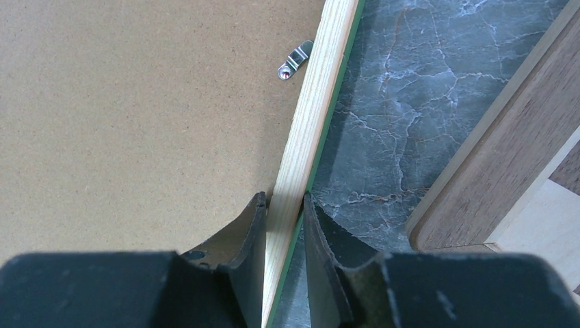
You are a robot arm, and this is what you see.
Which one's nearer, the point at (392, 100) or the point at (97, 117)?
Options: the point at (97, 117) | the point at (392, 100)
the point at (392, 100)

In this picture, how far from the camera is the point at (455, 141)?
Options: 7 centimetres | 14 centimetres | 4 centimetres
14 centimetres

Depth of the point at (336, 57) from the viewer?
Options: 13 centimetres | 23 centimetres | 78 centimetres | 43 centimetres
13 centimetres

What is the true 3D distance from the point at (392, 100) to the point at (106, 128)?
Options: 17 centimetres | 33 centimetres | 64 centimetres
17 centimetres

